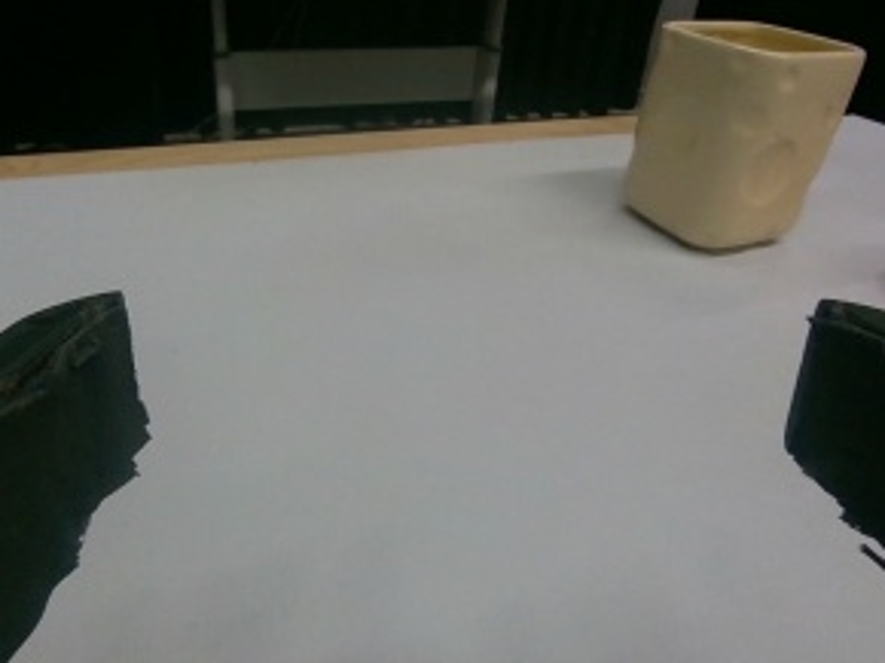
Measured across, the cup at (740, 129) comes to 0.100 meters.
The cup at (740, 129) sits 0.334 meters from the camera.
